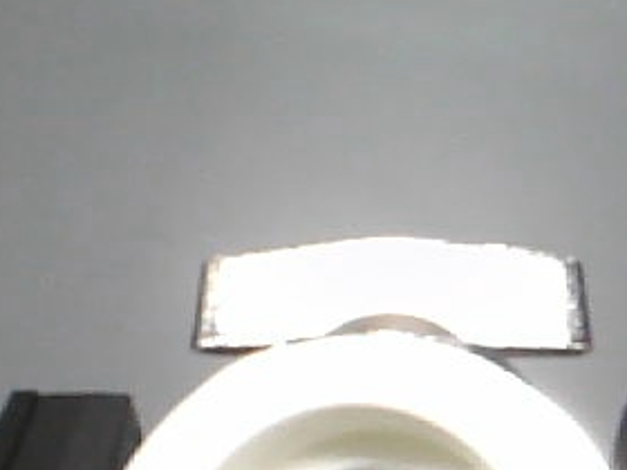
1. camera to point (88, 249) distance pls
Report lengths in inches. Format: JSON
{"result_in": 56.4}
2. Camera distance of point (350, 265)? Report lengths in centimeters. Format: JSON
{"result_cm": 19.5}
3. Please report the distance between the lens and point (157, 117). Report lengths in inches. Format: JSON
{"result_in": 61.0}
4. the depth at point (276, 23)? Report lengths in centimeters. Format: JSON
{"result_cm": 163.5}
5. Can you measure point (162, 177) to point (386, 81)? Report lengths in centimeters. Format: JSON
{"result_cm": 34.9}
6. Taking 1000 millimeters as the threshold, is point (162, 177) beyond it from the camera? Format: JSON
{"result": true}
